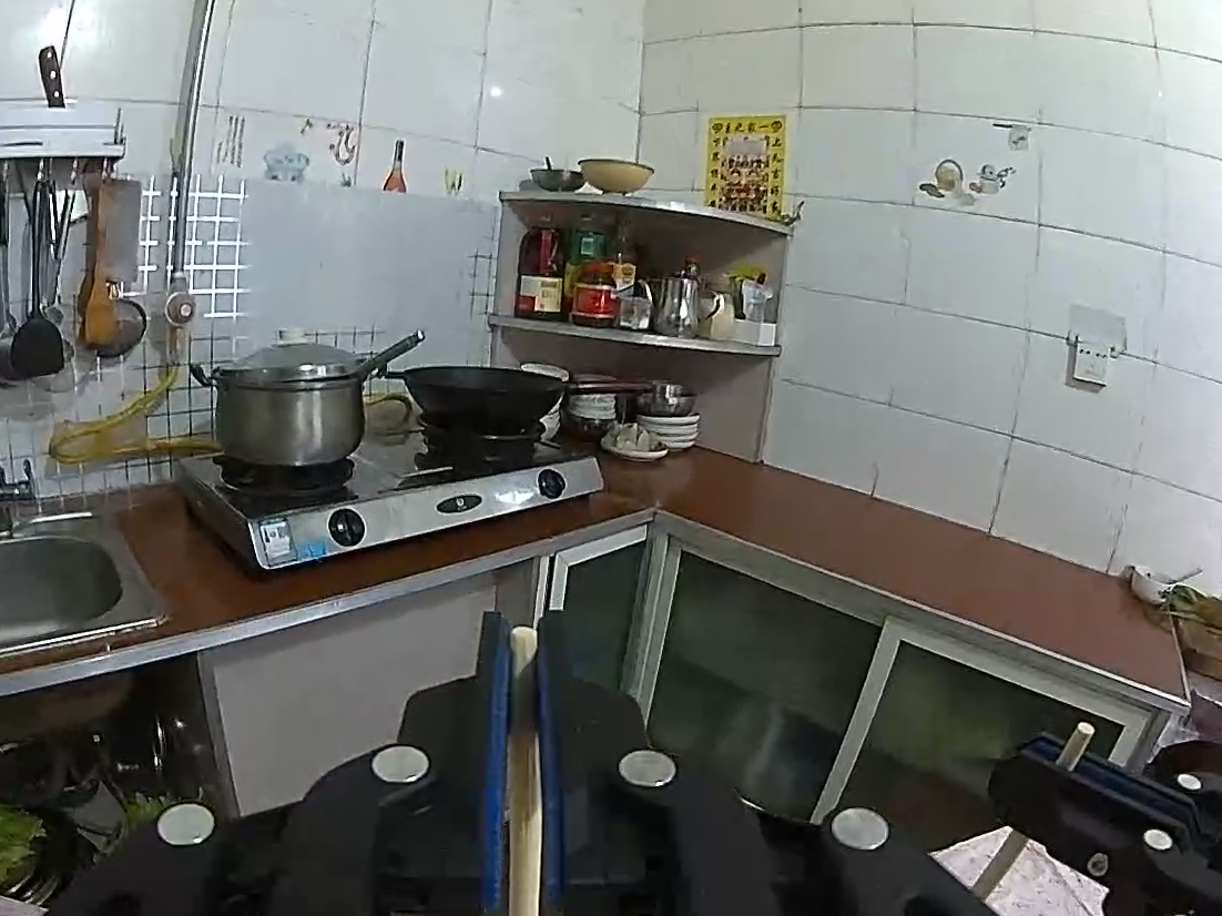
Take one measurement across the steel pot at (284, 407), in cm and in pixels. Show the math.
True size ≈ 18.4 cm
Edges: (306, 343), (317, 463)
Size in the image = sqrt((317 - 306)^2 + (463 - 343)^2) = 121 px
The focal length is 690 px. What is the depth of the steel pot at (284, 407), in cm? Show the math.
Depth = focal length * true size / size in the image = 690 * 18.4 / 121 = 104.9 cm
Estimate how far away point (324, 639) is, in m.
0.95
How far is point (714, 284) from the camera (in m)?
1.68
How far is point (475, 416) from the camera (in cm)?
126.0
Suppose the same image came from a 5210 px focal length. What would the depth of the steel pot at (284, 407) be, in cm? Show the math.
Depth = focal length * true size / size in the image = 5210 * 18.4 / 121 = 792.3 cm
